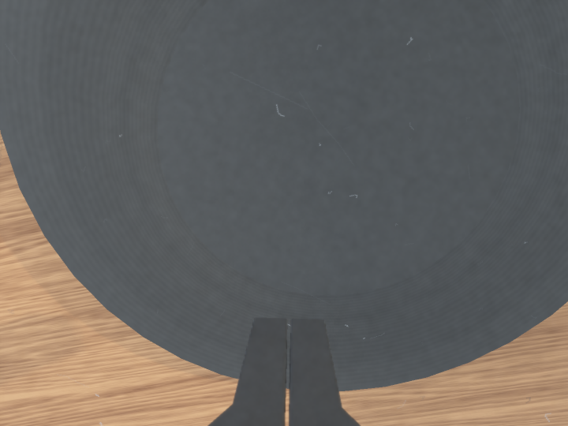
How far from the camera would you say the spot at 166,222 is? Somewhere near 14.7 cm.
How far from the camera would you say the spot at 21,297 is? Somewhere near 17.3 cm.
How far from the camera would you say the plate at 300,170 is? Somewhere near 13.9 cm.
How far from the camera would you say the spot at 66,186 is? Somewhere near 13.4 cm.
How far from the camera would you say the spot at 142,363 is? Somewhere near 19.1 cm.
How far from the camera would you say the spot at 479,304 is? Somewhere near 15.7 cm.
